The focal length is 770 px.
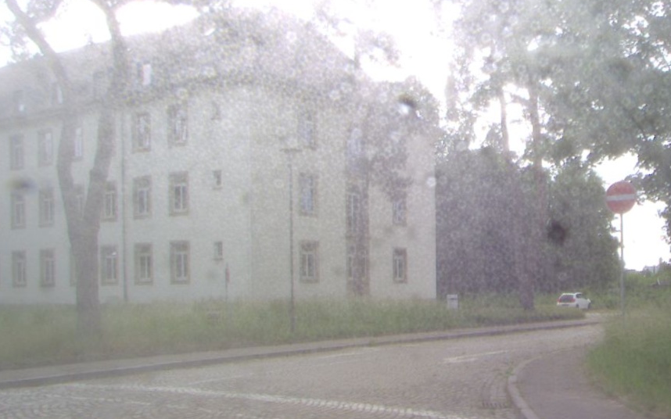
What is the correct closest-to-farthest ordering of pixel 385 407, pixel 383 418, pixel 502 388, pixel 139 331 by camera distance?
pixel 383 418, pixel 385 407, pixel 502 388, pixel 139 331

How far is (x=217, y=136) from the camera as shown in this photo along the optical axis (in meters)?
42.2

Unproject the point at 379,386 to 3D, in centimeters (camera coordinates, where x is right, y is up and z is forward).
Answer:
(71, -280, 1260)

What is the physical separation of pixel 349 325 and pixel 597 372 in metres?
14.0

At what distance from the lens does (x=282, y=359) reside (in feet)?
60.4

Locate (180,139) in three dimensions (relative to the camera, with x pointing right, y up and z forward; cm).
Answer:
(-819, 355, 4537)

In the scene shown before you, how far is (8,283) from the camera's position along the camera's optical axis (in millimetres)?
53966

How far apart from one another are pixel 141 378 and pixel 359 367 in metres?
4.06

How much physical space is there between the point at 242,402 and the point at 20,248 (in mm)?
45771

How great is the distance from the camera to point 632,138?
1688cm

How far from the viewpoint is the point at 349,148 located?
46203mm

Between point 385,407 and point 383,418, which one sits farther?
point 385,407

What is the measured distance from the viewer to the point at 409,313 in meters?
28.7

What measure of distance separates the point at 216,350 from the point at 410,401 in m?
10.0

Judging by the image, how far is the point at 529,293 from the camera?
37059 millimetres

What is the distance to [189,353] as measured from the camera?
19.3 meters

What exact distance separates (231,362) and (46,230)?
36.6 meters

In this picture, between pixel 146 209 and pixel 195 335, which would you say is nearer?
pixel 195 335

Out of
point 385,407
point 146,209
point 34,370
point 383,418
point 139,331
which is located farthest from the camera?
point 146,209

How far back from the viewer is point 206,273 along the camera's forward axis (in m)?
42.1

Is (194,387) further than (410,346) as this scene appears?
No

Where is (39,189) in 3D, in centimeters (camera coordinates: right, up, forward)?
(-1762, 92, 5218)

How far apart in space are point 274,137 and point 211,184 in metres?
4.04
